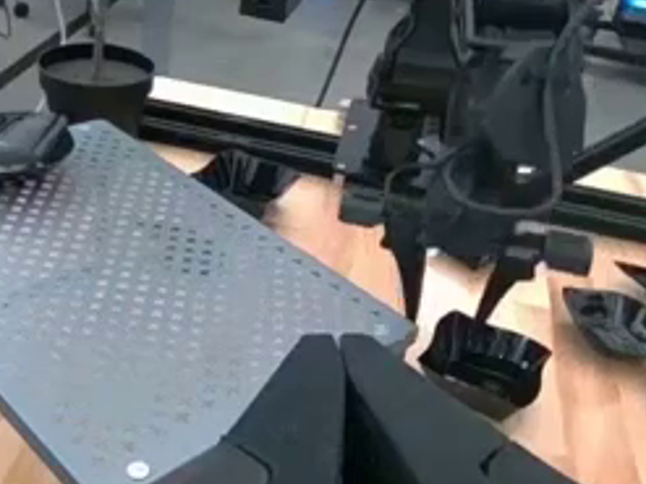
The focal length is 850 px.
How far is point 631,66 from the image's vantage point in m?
4.097

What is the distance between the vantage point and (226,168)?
87.6 cm

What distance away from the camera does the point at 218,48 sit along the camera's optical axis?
3479 millimetres

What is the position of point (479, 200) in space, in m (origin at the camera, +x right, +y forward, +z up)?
(0.104, 0.576, 0.028)

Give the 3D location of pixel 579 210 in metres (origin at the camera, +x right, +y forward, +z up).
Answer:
(0.275, 0.935, 0.034)

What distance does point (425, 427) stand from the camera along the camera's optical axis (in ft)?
0.261

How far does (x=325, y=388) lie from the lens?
0.289 ft

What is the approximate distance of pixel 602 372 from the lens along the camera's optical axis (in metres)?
0.723

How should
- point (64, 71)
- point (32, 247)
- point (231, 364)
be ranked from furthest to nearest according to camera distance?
1. point (64, 71)
2. point (32, 247)
3. point (231, 364)

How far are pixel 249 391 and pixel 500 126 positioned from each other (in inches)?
9.10

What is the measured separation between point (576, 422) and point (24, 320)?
0.427m

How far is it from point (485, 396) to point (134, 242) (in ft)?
0.953

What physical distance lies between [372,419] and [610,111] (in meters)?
3.736

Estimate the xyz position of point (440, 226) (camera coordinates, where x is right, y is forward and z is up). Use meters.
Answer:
(0.078, 0.577, 0.011)

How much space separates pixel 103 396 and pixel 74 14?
11.179 feet

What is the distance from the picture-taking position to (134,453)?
38.3 centimetres

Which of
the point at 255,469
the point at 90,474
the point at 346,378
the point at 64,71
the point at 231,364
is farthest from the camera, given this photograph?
the point at 64,71

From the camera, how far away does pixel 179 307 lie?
47.9 cm

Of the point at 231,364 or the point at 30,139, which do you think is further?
the point at 30,139

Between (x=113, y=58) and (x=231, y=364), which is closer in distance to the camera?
(x=231, y=364)

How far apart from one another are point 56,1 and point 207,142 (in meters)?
2.822

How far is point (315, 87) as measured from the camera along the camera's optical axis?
3.300 meters

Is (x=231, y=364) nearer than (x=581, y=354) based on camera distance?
Yes
